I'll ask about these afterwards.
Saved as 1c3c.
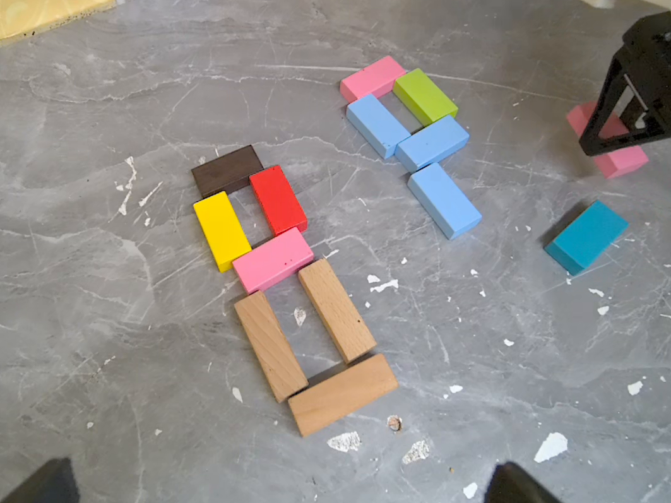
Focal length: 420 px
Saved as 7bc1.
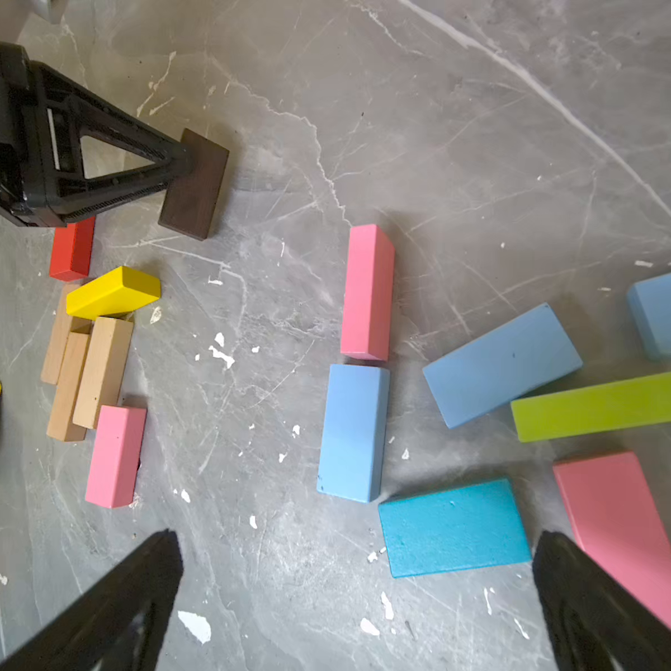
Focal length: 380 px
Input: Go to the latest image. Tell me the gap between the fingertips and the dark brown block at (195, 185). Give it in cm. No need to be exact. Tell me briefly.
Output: Approximately 24 cm.
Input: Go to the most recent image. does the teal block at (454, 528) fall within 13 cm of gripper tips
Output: yes
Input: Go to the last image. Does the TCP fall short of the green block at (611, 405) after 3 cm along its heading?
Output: yes
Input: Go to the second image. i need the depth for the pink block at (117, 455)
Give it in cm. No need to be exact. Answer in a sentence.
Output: It's about 25 cm away.
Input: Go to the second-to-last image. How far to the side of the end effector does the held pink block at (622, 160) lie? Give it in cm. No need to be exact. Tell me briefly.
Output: Looks like 28 cm right.
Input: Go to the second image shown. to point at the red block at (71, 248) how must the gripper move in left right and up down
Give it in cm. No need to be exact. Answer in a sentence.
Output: Translate 23 cm left and 1 cm up.
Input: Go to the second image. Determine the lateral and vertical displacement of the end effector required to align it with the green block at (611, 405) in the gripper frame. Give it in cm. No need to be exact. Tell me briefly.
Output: Approximately 9 cm right and 1 cm up.
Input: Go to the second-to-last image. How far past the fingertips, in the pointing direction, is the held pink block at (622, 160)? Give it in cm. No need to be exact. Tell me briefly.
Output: About 27 cm along the axis.
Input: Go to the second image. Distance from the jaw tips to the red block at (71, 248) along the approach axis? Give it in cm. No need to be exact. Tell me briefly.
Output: The red block at (71, 248): 25 cm.
